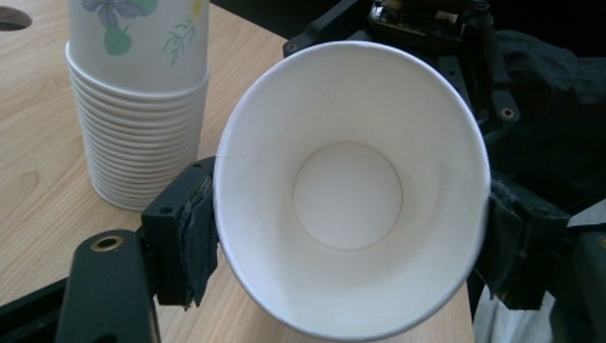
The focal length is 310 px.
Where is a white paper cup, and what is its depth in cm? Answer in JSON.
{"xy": [352, 176], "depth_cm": 12.8}
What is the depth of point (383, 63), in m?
0.09
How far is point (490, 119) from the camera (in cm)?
14.1
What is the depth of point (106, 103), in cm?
15.7
